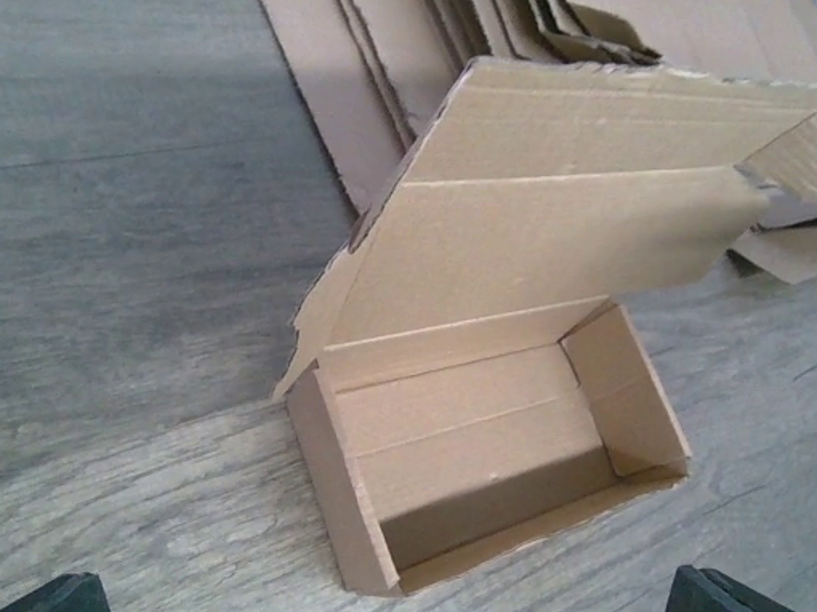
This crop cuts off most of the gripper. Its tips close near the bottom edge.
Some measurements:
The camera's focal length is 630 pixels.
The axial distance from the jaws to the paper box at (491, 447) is twenty-two centimetres.
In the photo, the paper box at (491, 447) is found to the right of the gripper.
